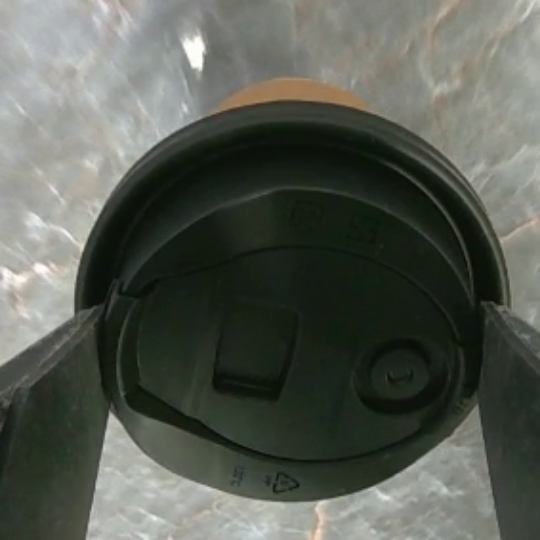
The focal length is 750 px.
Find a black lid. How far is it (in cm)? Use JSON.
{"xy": [290, 266], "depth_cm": 13.3}
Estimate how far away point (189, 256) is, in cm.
13.2
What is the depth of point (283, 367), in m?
0.14
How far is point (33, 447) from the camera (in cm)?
10.1
